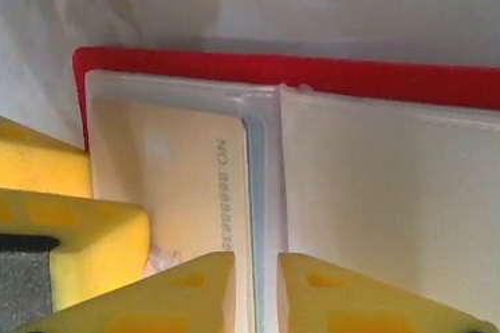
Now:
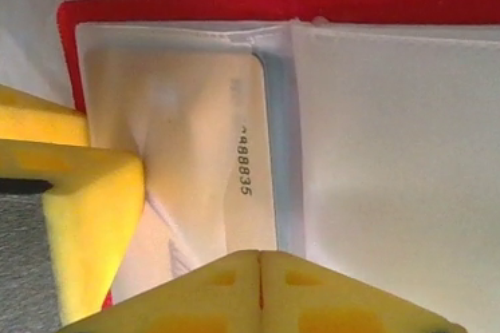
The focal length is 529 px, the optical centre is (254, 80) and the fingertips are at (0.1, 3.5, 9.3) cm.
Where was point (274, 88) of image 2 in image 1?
[255, 152]
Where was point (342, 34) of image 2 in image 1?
[326, 102]
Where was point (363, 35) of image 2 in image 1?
[346, 105]
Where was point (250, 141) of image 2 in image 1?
[232, 199]
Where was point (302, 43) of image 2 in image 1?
[288, 108]
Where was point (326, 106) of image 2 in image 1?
[309, 169]
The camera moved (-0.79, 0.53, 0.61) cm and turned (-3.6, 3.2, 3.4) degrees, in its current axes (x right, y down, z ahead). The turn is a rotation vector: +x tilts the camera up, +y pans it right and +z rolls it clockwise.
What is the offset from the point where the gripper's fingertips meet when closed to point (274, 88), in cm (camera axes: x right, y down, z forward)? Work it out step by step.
In image 1: (255, 152)
Lens distortion: small
With the camera's turn undone = (255, 152) rotated by (3.6, -3.2, -3.4) degrees = (229, 119)
Disparity in x = 229 - 274 = -45 px
Pixels from centre = 229 - 254 = -25 px
Depth = (focal length * move right - pixels from centre * move ahead) / disparity = (529 * (-0.79) - (-25) * 0.61) / (-45) = (-417.91 - (-15.25)) / (-45) = -402.66 / (-45) = 8.9 cm
Right of the camera = (x - centre x) * depth / focal length = (274 - 254) * 8.9 / 529 = 0.3 cm
Down from the camera = (y - centre y) * depth / focal length = (88 - 80) * 8.9 / 529 = 0.1 cm
Offset = (right, down, depth) - fingertips = (0.3, 0.1, 8.9) - (0.1, 3.5, 9.3) = (0.2, -3.4, -0.4) cm
If I closed now, would that point be between the fingertips? no
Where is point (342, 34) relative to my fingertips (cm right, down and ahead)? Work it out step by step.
In image 1: (326, 102)
Lens distortion: small
With the camera's turn undone = (326, 102) rotated by (3.6, -3.2, -3.4) degrees = (296, 65)
Disparity in x = 296 - 342 = -46 px
Pixels from centre = 296 - 254 = 42 px
Depth = (focal length * move right - pixels from centre * move ahead) / disparity = (529 * (-0.79) - 42 * 0.61) / (-46) = (-417.91 - 25.62) / (-46) = -443.53 / (-46) = 9.6 cm
Right of the camera = (x - centre x) * depth / focal length = (342 - 254) * 9.6 / 529 = 1.6 cm
Down from the camera = (y - centre y) * depth / focal length = (34 - 80) * 9.6 / 529 = -0.8 cm
Offset = (right, down, depth) - fingertips = (1.6, -0.8, 9.6) - (0.1, 3.5, 9.3) = (1.5, -4.3, 0.3) cm
If I closed now, would that point be between the fingertips? no
